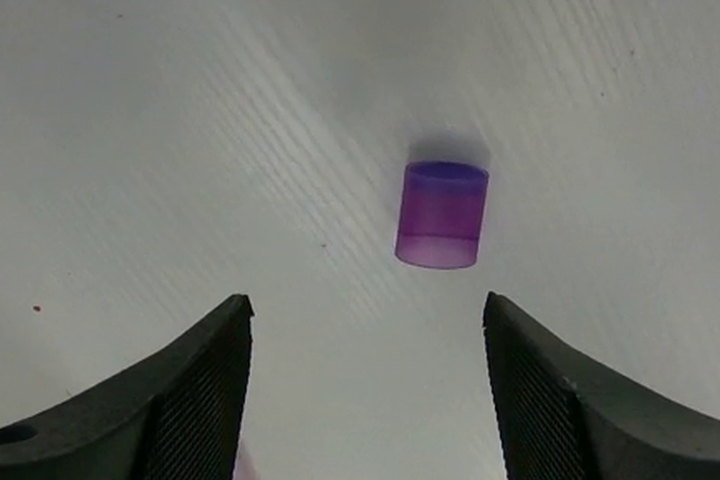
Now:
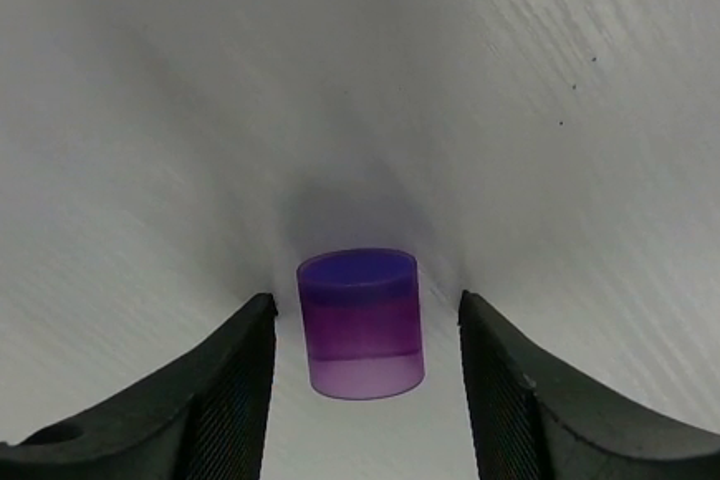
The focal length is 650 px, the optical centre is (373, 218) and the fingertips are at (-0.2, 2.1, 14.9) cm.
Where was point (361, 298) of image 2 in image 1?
[448, 191]
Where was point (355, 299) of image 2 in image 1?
[447, 189]
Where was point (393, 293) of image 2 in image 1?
[470, 192]
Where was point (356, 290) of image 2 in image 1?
[449, 183]
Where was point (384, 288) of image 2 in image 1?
[465, 187]
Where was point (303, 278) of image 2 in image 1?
[409, 172]
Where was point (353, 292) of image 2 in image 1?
[447, 184]
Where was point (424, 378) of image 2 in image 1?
[476, 262]
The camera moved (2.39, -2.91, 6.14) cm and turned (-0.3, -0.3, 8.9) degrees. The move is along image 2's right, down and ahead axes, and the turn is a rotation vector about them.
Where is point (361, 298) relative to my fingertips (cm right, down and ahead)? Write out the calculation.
In image 1: (448, 191)
Lens distortion: small
With the camera's turn undone = (448, 191) rotated by (0.3, 0.3, -8.9) degrees = (446, 176)
Disparity in y = 176 - 298 = -122 px
Pixels from centre = 176 - 218 = -42 px
Depth = (focal length * move down - pixels from centre * move ahead) / disparity = (650 * (-2.91) - (-42) * 6.14) / (-122) = (-1891.5 - (-257.88)) / (-122) = -1633.62 / (-122) = 13.4 cm
Right of the camera = (x - centre x) * depth / focal length = (361 - 373) * 13.4 / 650 = -0.2 cm
Down from the camera = (y - centre y) * depth / focal length = (298 - 218) * 13.4 / 650 = 1.6 cm
From the fingertips = (right, down, depth) - fingertips = (-0.2, 1.6, 13.4) - (-0.2, 2.1, 14.9) = (0.0, -0.5, -1.5) cm
Between the fingers? maybe
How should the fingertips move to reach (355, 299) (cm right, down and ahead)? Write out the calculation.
In image 1: (447, 189)
Lens distortion: small
With the camera's turn undone = (447, 189) rotated by (0.3, 0.3, -8.9) degrees = (445, 174)
Disparity in y = 174 - 299 = -125 px
Pixels from centre = 174 - 218 = -44 px
Depth = (focal length * move down - pixels from centre * move ahead) / disparity = (650 * (-2.91) - (-44) * 6.14) / (-125) = (-1891.5 - (-270.16)) / (-125) = -1621.34 / (-125) = 13.0 cm
Right of the camera = (x - centre x) * depth / focal length = (355 - 373) * 13.0 / 650 = -0.4 cm
Down from the camera = (y - centre y) * depth / focal length = (299 - 218) * 13.0 / 650 = 1.6 cm
From the fingertips = (right, down, depth) - fingertips = (-0.4, 1.6, 13.0) - (-0.2, 2.1, 14.9) = (-0.2, -0.5, -1.9) cm
Between the fingers? maybe
